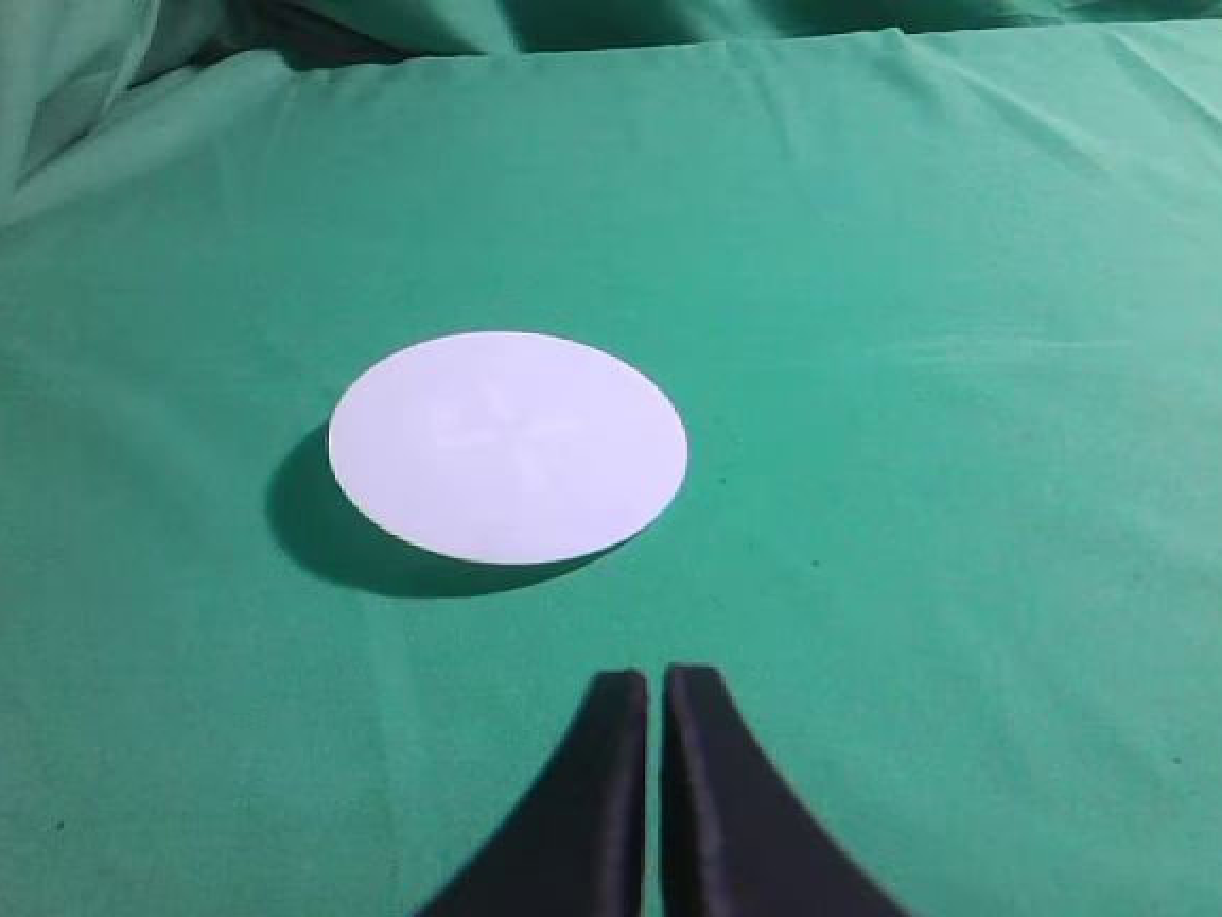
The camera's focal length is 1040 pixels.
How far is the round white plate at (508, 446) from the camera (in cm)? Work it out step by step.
Actual size: about 11.7 cm
Edges: (327, 447), (688, 447)
Apparent size = 688 - 327 = 361 px
Distance from the camera = focal length * actual size / apparent size = 1040 * 11.7 / 361 = 33.7 cm
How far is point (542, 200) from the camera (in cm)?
50.5
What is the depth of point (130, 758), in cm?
26.2
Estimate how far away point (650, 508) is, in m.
0.33
